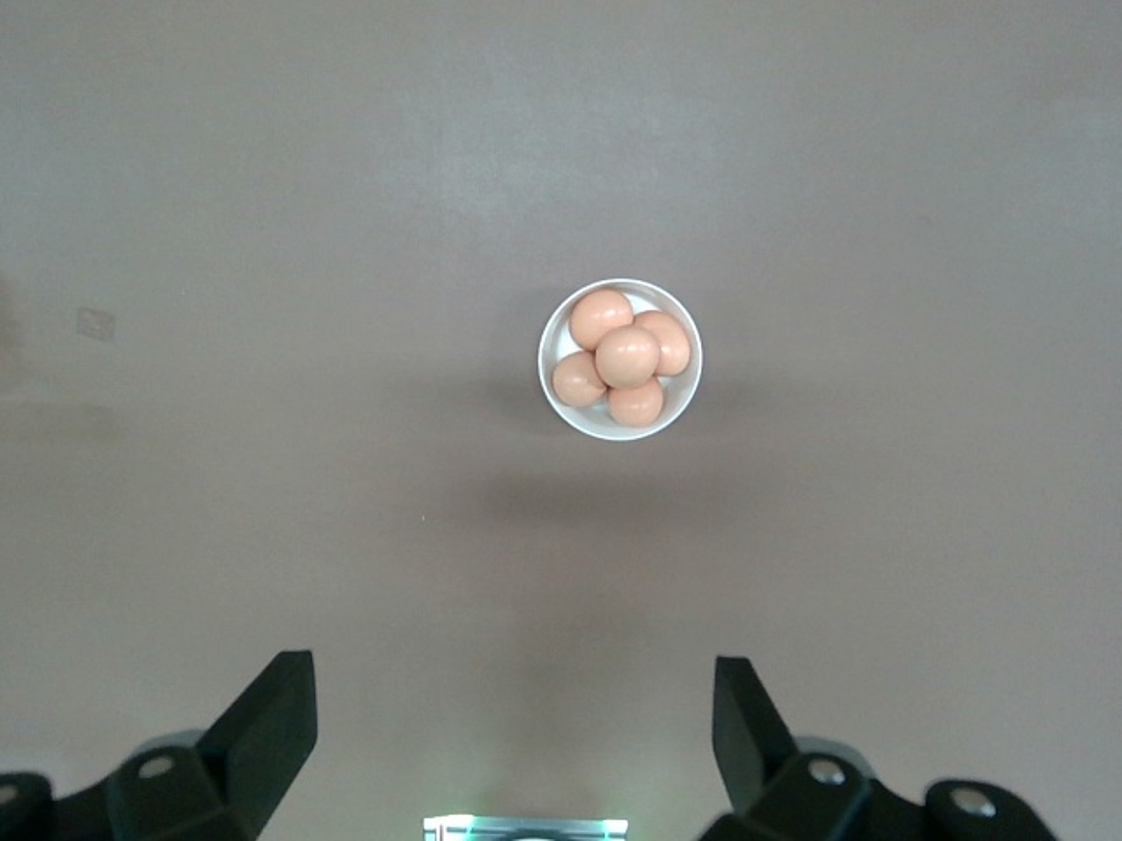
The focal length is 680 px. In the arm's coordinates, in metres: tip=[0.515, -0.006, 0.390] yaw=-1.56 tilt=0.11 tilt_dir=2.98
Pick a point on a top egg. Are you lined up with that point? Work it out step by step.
Top egg: at (626, 356)
Where the gripper would land: (554, 400)
Gap right in the picture ≈ 0.051 m
Gap up in the picture ≈ 0.034 m
Picture right, in the arm's axes = (cos(yaw), sin(yaw)) = (cos(-1.56), sin(-1.56)) = (0.011, -1.000)
Picture up, in the arm's axes = (-sin(yaw), cos(yaw)) = (1.000, 0.011)
Move = gap right · picture right + gap up · picture up = 0.051 · (0.011, -1.000) + 0.034 · (1.000, 0.011) = (0.035, -0.051) m
Target = tip + move = (0.515, -0.006) + (0.035, -0.051) = (0.550, -0.057) m
Distance to move = √(0.035² + (-0.051)²) = 0.062 m
Lined up (within 0.02 m)? 0.062 ≥ 0.02, so no
